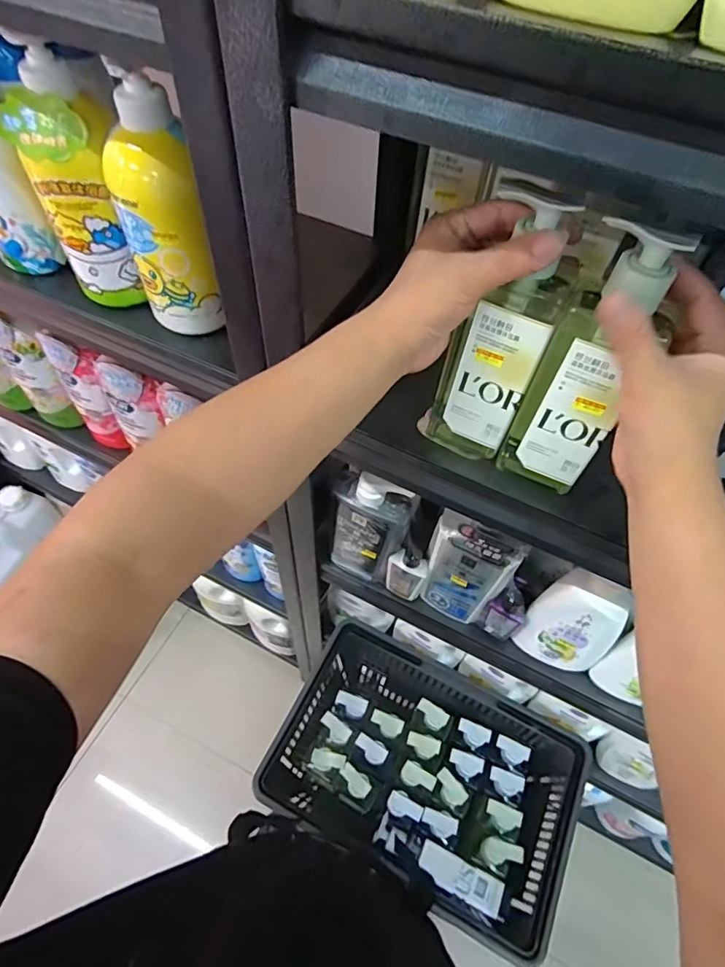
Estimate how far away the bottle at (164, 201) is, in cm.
45.8
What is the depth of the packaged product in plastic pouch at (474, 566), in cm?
66.1
